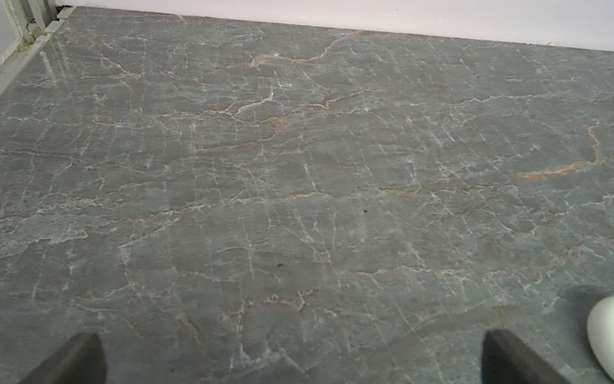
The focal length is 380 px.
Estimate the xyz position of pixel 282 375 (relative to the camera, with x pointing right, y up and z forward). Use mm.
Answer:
(-13, -80, 194)

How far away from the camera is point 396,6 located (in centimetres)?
41.9

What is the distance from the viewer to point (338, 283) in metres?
0.226

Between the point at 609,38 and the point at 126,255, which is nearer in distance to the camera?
the point at 126,255

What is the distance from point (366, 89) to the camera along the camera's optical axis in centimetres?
34.1

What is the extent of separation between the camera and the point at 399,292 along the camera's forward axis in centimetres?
22.8

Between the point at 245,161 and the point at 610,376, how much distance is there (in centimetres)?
23.0

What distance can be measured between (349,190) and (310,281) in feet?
0.233

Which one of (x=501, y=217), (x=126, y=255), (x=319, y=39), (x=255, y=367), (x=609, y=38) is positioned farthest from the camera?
(x=609, y=38)

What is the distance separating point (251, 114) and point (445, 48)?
0.759 ft

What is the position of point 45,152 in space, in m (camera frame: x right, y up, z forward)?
(-0.182, 0.026, 0.255)

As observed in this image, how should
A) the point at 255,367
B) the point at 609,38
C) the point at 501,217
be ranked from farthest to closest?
the point at 609,38, the point at 501,217, the point at 255,367

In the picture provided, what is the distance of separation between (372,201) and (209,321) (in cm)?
12.5

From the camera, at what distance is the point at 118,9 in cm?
37.9

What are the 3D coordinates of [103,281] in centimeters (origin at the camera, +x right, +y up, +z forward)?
(-11.0, -4.4, 20.8)

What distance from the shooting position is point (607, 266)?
25.8cm

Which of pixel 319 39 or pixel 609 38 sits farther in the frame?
pixel 609 38

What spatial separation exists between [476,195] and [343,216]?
99mm

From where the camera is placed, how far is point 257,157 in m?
0.277

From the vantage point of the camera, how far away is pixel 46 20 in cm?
38.8

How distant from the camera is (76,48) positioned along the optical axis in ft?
1.086

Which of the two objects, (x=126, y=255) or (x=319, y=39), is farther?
(x=319, y=39)

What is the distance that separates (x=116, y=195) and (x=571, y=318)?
27.6 cm
